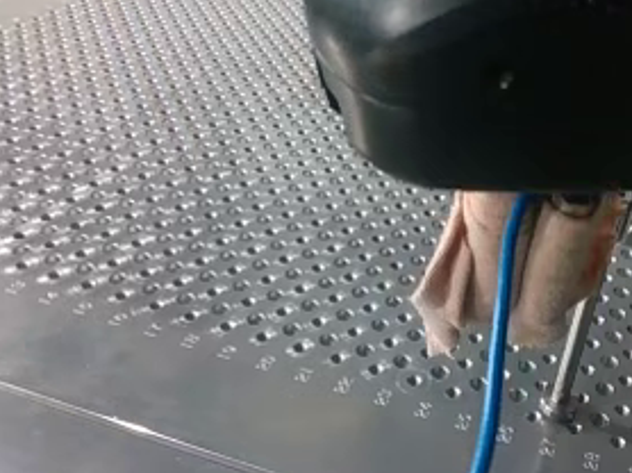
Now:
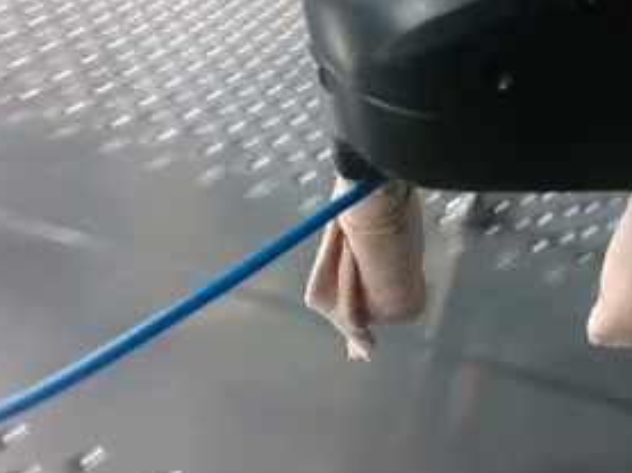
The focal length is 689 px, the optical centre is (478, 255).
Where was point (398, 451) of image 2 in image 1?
out of view
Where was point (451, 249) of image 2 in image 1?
[542, 452]
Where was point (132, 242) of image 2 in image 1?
[287, 464]
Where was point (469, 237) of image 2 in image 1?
[558, 437]
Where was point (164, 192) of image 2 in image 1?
[309, 407]
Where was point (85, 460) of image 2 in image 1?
out of view
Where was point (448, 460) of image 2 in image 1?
out of view
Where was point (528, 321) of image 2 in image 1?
out of view
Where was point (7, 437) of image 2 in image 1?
out of view
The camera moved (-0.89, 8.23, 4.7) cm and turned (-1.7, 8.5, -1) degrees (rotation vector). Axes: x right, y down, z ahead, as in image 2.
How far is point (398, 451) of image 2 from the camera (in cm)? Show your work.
Match in image 1: out of view, so can't triangulate
Depth by eye ≈ 19.3 cm
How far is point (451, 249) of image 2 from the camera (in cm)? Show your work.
Match in image 1: (542, 452)
Lens distortion: small
Corrected for the turn = (542, 452) rotated by (1.7, -8.5, 1) degrees = (436, 430)
Parallax in y = 430 − 249 = 181 px
Pixels from centre = 430 − 255 = 175 px
Depth = (focal length × move down − pixels from centre × move ahead) ÷ parallax = (689 × 8.23 − 175 × 4.7) ÷ 181 = (5670.47 − 822.5) ÷ 181 = 4847.97 ÷ 181 = 26.8 cm
